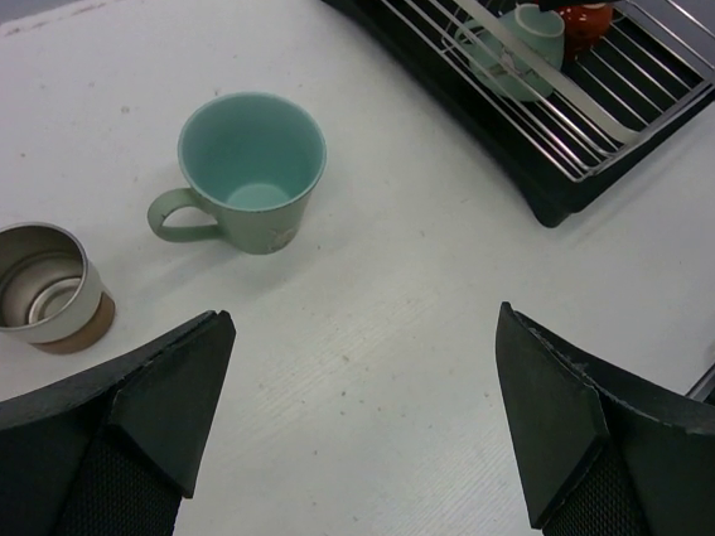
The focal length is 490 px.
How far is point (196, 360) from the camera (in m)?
0.124
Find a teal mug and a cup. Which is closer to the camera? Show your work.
Teal mug: at (252, 150), depth ≈ 41.9 cm
Cup: at (39, 290), depth ≈ 37.4 cm
Compare the depths: 37.4 < 41.9
Answer: cup
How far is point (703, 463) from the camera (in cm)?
6.2
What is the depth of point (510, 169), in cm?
50.0
